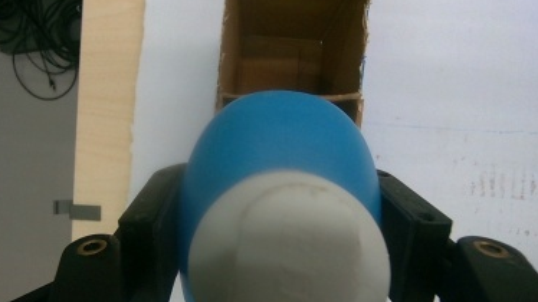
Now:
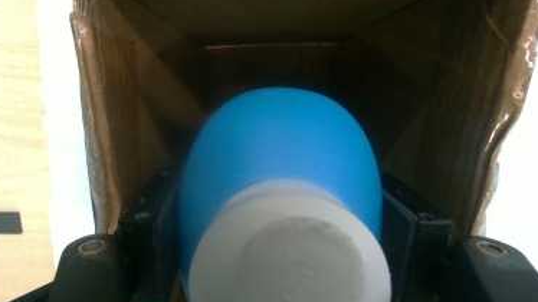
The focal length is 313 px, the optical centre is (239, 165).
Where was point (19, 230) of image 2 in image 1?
[99, 219]
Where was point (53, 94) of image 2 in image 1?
[139, 130]
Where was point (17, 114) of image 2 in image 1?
[111, 141]
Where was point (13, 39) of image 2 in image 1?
[116, 95]
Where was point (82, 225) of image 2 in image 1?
hidden
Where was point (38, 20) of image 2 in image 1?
[135, 85]
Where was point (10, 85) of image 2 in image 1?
[109, 122]
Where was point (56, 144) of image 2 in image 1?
[136, 161]
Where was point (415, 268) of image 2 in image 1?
on the gripper
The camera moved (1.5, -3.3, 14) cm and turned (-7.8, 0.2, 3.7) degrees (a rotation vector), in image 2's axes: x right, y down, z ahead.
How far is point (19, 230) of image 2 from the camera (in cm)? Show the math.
In image 1: (99, 219)
Lens distortion: small
Without the rotation = (99, 219) rotated by (7.8, -0.2, -3.7) degrees = (102, 185)
Shift in x = 102 - 19 = 83 px
Pixels from centre = 102 - 239 = -137 px
Depth = (focal length * move right - pixels from centre * move ahead) / shift = (313 * 1.5 - (-137) * 14) / 83 = (469.5 - (-1918)) / 83 = 2387.5 / 83 = 28.8 cm
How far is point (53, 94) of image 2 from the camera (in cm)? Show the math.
In image 1: (139, 130)
Lens distortion: small
Without the rotation = (139, 130) rotated by (7.8, -0.2, -3.7) degrees = (132, 93)
Shift in x = 132 - 53 = 79 px
Pixels from centre = 132 - 239 = -107 px
Depth = (focal length * move right - pixels from centre * move ahead) / shift = (313 * 1.5 - (-107) * 14) / 79 = (469.5 - (-1498)) / 79 = 1967.5 / 79 = 24.9 cm
